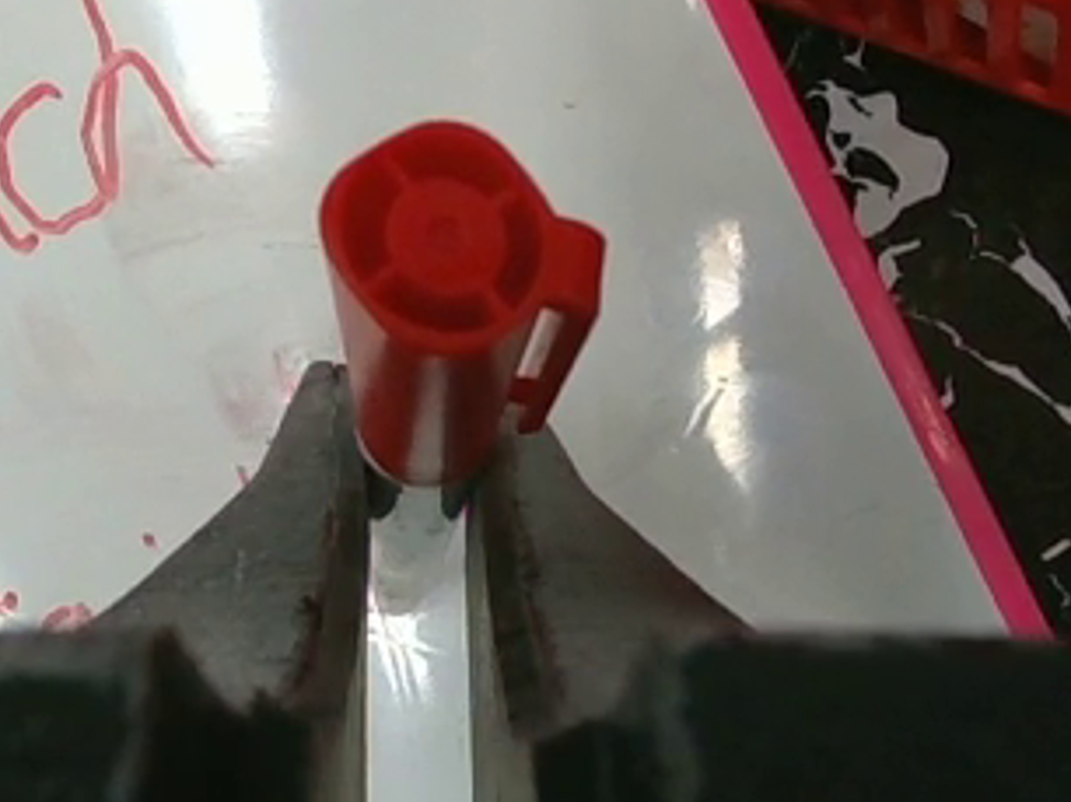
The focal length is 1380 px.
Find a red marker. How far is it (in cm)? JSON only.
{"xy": [435, 271], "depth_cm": 8.3}
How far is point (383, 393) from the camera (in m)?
0.094
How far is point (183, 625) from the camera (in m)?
0.080
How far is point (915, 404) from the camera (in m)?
0.216
